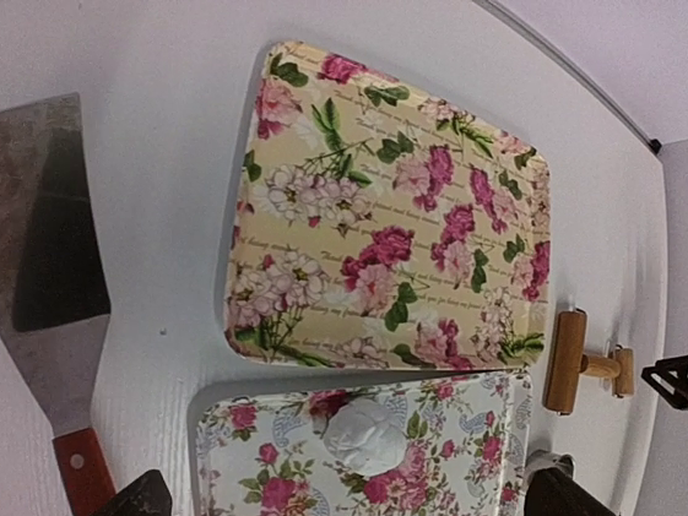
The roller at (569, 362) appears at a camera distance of 385 mm.
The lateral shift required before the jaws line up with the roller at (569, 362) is 220 mm right.
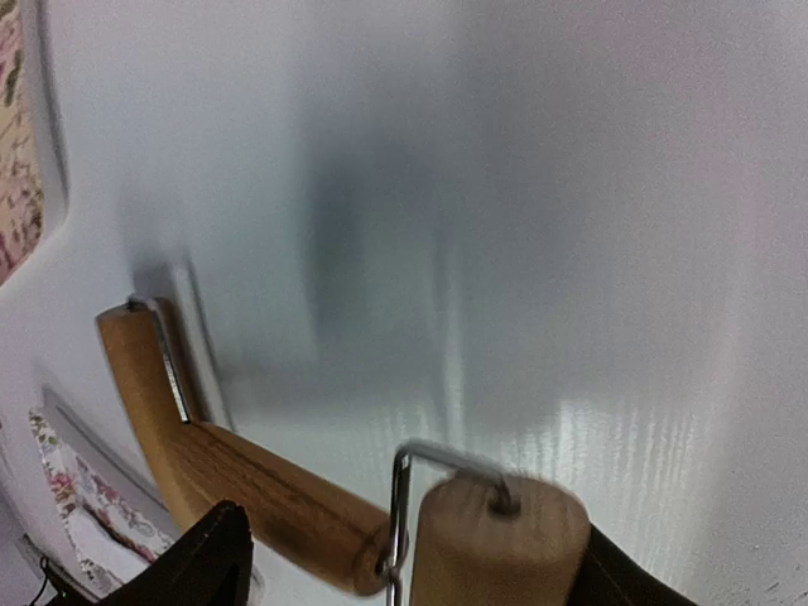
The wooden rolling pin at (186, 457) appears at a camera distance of 134 mm.
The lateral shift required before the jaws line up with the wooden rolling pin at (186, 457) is 75 mm left.
